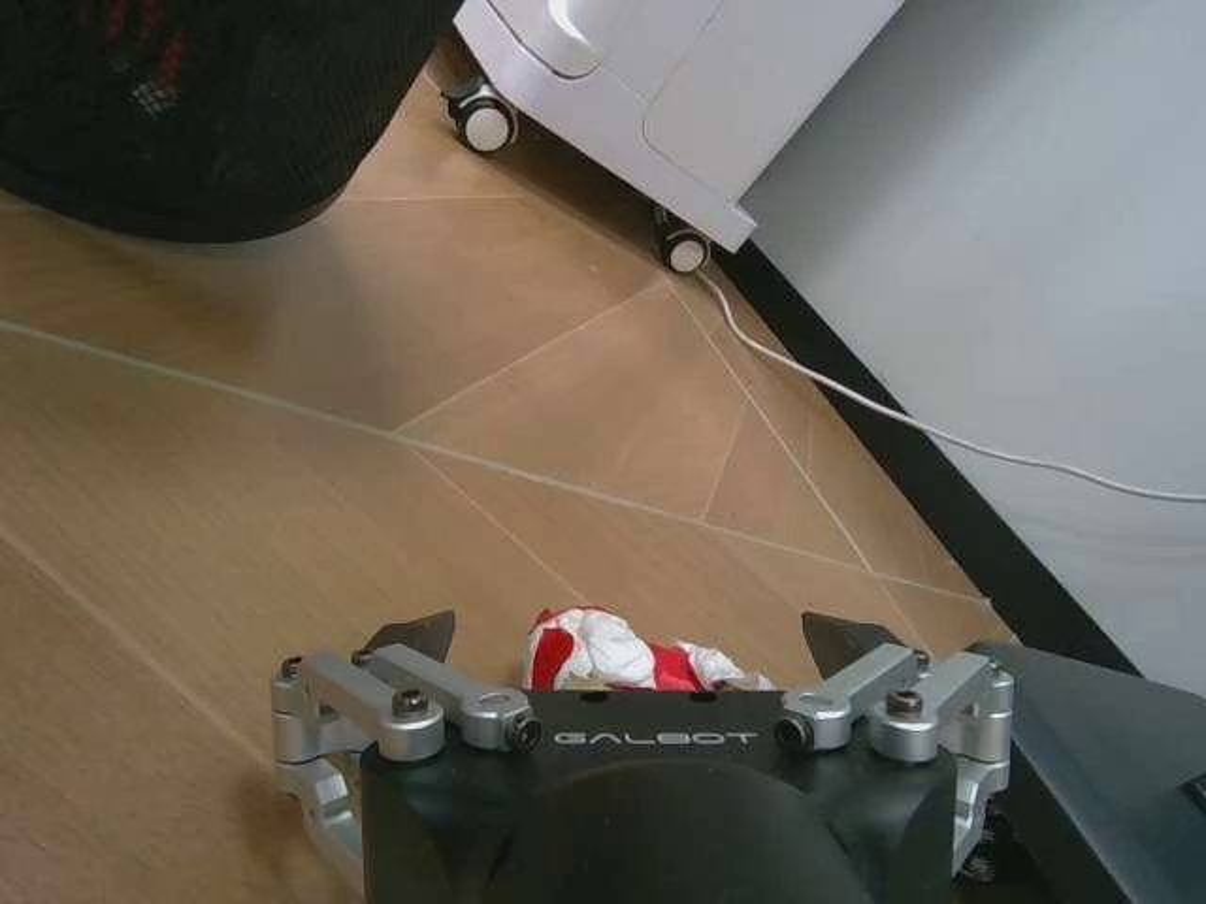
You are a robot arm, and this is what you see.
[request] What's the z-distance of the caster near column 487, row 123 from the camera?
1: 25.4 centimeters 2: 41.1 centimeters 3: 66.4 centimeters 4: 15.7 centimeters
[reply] 3
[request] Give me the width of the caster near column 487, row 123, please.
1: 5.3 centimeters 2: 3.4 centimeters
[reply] 1
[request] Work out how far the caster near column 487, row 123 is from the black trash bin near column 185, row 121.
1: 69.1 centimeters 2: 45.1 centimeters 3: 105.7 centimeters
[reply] 2
